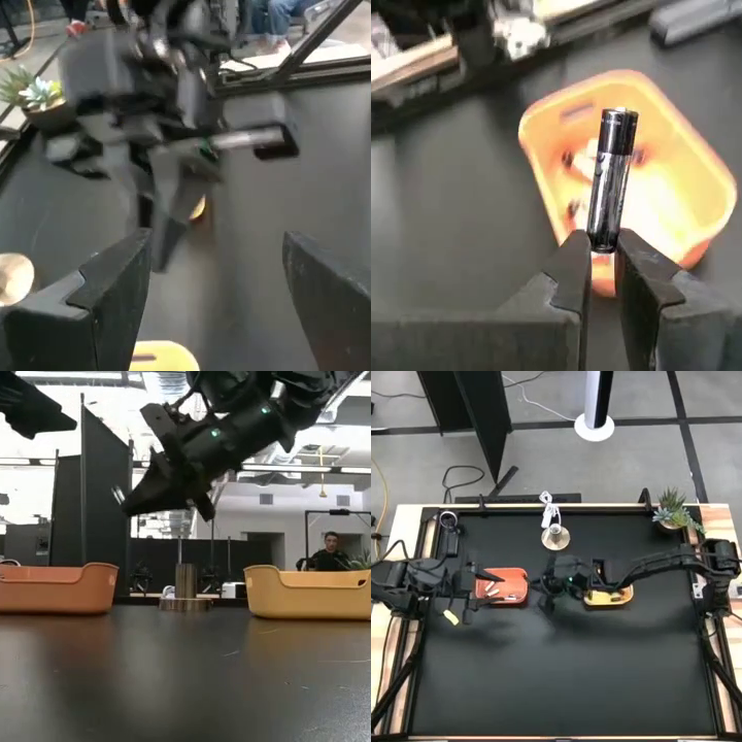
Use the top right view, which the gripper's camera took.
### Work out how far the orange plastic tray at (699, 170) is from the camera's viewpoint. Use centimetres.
22.3 cm

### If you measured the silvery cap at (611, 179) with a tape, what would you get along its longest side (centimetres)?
4.6 cm

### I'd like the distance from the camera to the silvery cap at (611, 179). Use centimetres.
10.4 cm

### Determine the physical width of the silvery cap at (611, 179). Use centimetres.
1.1 cm

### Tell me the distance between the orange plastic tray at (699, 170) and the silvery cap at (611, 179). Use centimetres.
14.2 cm

